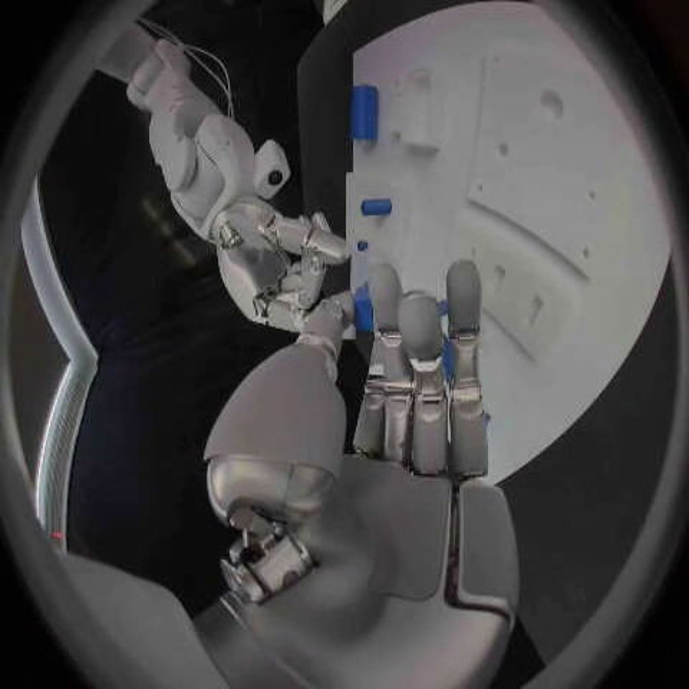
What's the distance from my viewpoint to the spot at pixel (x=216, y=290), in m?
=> about 1.196 metres
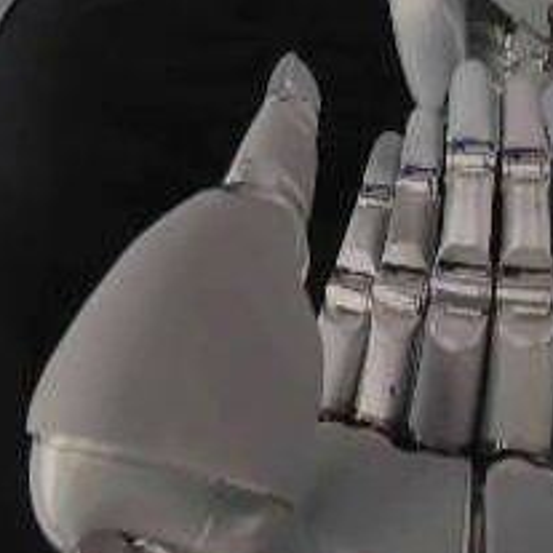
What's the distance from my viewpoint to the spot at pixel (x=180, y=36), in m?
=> about 0.924 metres
